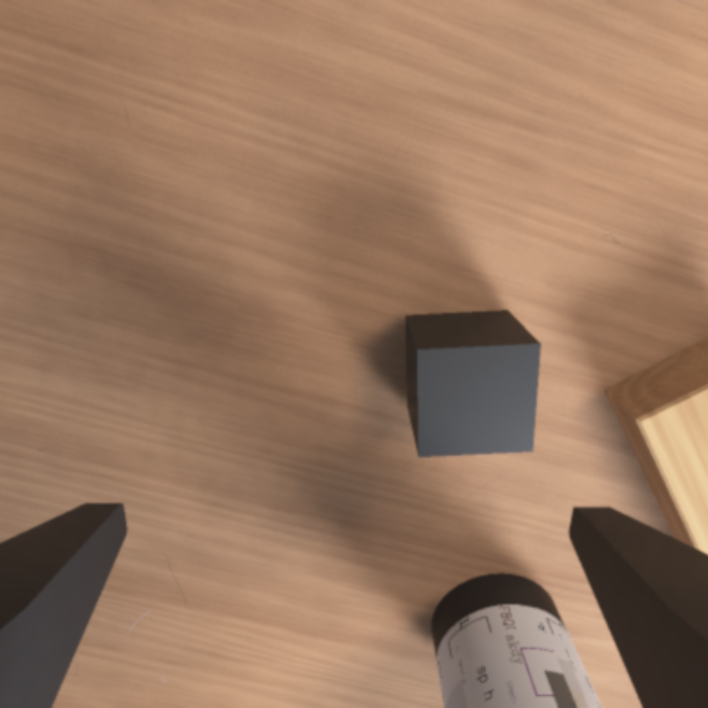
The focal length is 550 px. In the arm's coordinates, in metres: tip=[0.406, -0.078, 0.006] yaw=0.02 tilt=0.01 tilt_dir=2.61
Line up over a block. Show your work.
Block: pixel (471, 382)
Going straight down, the gripper lands at: (350, 366)
Error right in the picture ≈ 0.031 m
Error up in the picture ≈ 0.008 m (as if seen from straight overhead; perspective puts the point's pixel below the landing spot)
Picture right, in the arm's axes = (cos(yaw), sin(yaw)) = (cos(0.02), sin(0.02)) = (1.000, 0.020)
Picture up, in the arm's axes = (-sin(yaw), cos(yaw)) = (-0.020, 1.000)
Move = error right * picture right + error up * picture up = 0.031 * (1.000, 0.020) + 0.008 * (-0.020, 1.000) = (0.031, 0.009) m
Target = tip + move = (0.406, -0.078) + (0.031, 0.009) = (0.437, -0.069) m
Length of the move = sqrt(0.031^2 + 0.009^2) = 0.032 m
Lined up before moving (within 0.02 m)? 0.032 >= 0.02, so no
